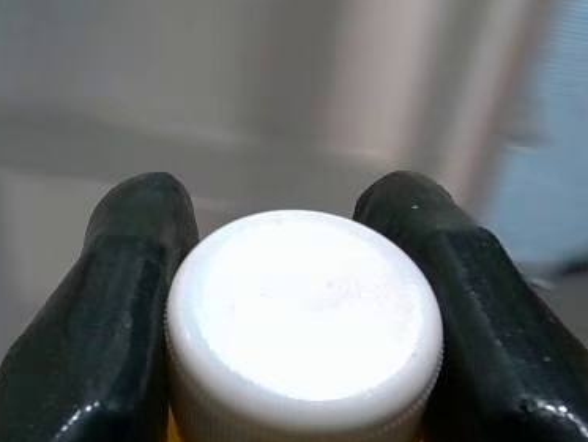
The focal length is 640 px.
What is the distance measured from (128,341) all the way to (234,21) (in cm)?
36.5

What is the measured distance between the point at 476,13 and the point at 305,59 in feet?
0.405

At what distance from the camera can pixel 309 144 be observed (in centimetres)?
45.1

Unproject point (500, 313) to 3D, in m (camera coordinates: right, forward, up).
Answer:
(0.021, 0.068, -0.009)

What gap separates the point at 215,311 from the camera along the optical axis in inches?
2.57

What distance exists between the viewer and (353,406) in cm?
6.0

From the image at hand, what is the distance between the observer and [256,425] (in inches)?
2.39

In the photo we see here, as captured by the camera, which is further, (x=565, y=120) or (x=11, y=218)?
(x=565, y=120)

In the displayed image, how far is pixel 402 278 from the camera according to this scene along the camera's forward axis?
0.231ft

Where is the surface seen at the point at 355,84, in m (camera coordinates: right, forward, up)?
(0.040, 0.425, 0.091)

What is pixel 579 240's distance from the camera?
714mm

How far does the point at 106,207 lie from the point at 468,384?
0.048 metres

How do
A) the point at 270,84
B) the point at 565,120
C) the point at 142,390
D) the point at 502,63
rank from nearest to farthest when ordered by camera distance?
the point at 142,390 < the point at 502,63 < the point at 270,84 < the point at 565,120

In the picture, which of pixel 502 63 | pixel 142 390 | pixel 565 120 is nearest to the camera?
pixel 142 390

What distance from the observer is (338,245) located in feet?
0.240

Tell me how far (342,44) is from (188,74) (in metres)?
0.106

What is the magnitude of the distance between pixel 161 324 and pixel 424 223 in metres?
0.035

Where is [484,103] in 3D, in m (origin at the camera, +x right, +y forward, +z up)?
(0.100, 0.342, 0.062)

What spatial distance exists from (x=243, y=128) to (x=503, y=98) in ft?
0.588

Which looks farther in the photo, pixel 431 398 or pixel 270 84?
pixel 270 84

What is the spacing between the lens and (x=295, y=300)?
0.067m

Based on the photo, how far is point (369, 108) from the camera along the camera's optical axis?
0.434 m

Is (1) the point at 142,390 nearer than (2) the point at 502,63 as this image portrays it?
Yes
